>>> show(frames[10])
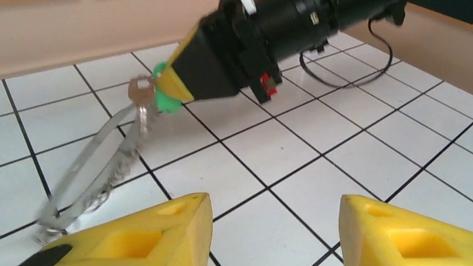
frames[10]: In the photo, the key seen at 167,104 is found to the left of the gripper.
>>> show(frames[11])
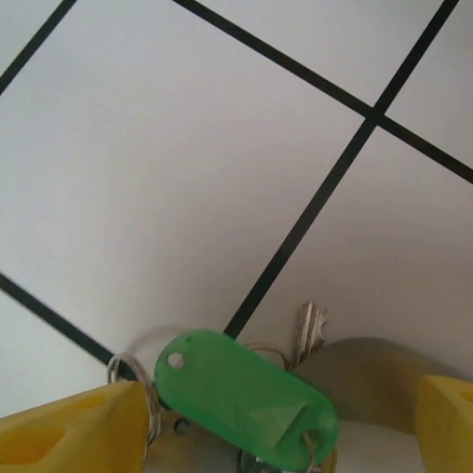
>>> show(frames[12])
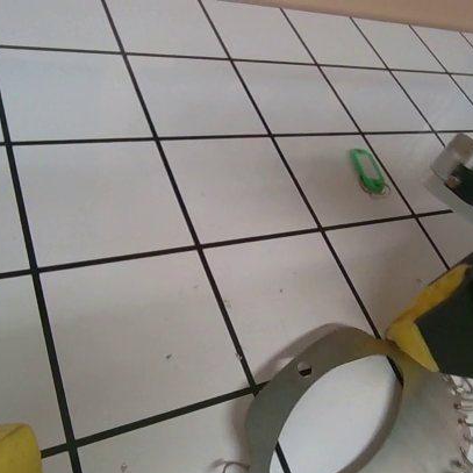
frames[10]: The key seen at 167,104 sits 28.8 cm from the camera.
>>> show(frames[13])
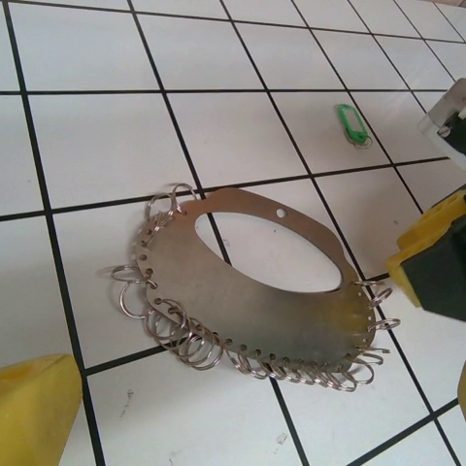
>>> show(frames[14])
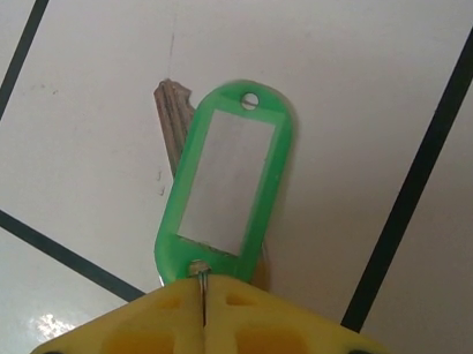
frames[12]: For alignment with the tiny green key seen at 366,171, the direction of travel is right.
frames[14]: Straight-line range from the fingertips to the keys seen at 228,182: 2.6 cm.
